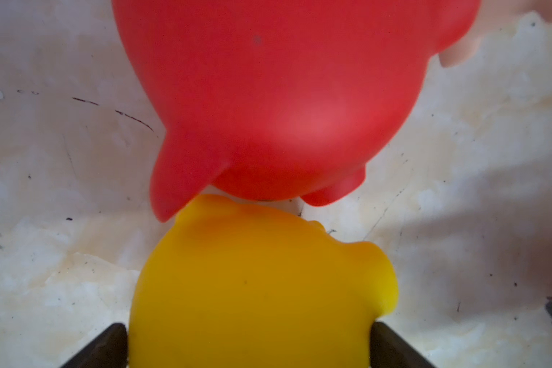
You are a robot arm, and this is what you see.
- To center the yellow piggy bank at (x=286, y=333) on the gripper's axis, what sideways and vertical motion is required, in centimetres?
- The gripper is lined up with the yellow piggy bank once it moves 1.2cm to the right and 2.4cm up.
